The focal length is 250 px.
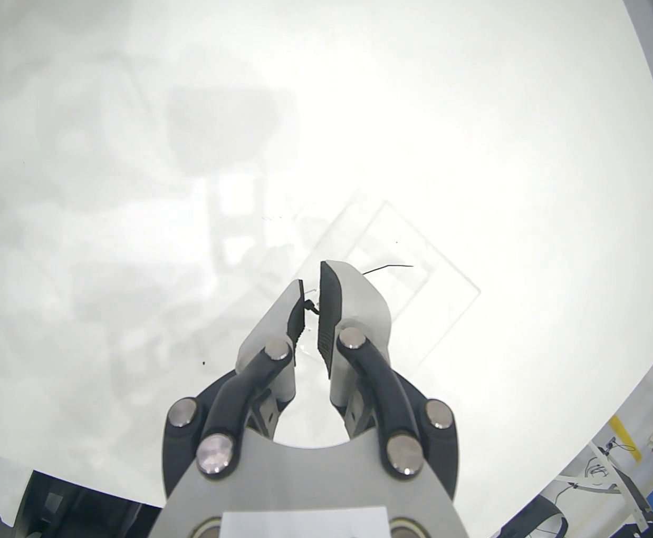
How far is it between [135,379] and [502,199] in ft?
0.978

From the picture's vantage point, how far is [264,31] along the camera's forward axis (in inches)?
5.05

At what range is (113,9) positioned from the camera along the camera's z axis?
10.8 cm

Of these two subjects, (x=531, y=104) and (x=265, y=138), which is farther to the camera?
(x=531, y=104)

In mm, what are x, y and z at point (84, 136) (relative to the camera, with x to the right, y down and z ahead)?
(-123, -67, 121)

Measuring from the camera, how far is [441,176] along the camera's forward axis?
181 mm

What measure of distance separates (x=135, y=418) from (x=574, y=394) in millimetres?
502

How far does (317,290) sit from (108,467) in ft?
0.669

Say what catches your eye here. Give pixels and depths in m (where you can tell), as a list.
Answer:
- white table (467, 122): 0.174 m
- thin black zip tie (400, 265)
- clear flat sheet (439, 295)

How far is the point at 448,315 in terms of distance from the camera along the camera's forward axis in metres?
0.223

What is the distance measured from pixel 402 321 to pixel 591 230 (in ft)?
0.730

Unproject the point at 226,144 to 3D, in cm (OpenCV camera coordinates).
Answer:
(-5.6, -6.9, 14.0)

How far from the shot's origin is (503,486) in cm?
35.4

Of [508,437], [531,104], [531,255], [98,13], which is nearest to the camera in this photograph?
[98,13]

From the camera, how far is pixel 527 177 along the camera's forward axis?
202mm

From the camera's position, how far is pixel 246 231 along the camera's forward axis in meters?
0.157

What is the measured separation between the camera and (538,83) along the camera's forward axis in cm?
18.0
